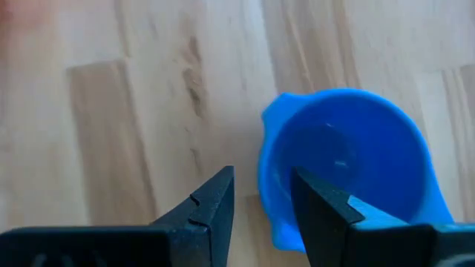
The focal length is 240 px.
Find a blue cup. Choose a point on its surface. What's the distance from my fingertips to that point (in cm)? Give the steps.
Where the fingertips would meet: at (265, 174), depth ~ 10.9 cm
Blue cup: at (340, 133), depth ~ 14.3 cm
Forward = object depth - fingertip depth = 14.3 - 10.9 = 3.4 cm
Right of the fingertips ~ 4.8 cm
Down from the fingertips ~ -1.9 cm
Total distance = sqrt(forward**2 + right**2 + down**2) = sqrt(3.4**2 + 4.8**2 + (-1.9)**2) = 6.2 cm
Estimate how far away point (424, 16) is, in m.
0.156
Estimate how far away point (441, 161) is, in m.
0.154
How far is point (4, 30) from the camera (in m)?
0.157
